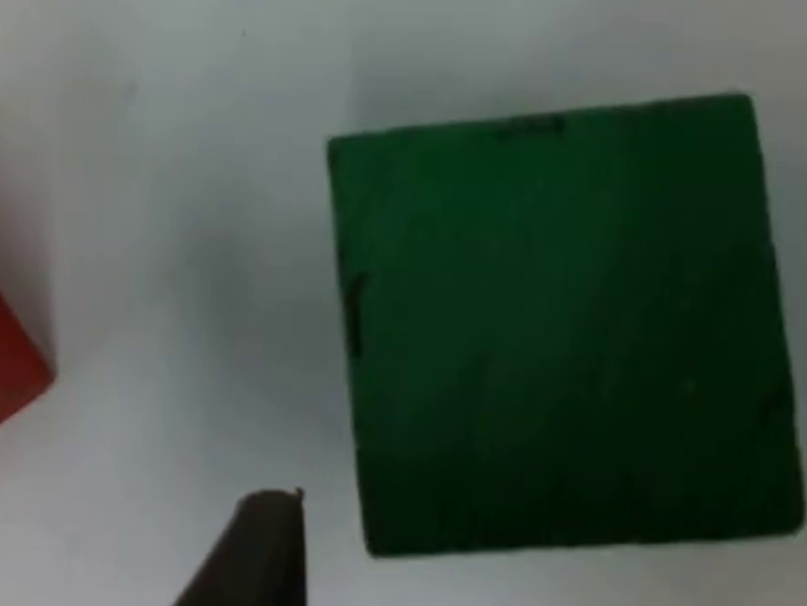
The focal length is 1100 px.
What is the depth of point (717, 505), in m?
0.119
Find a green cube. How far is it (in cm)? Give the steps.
Pixel: (566, 323)
Edges: (349, 355), (782, 312)
Size in the image = √((782 - 349)² + (355 - 312)²) = 435 px
Physical size ≈ 4.7 cm
Depth = focal length × physical size / size in the image = 1100 × 4.7 / 435 = 11.9 cm
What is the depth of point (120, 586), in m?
0.180
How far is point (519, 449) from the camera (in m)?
0.122
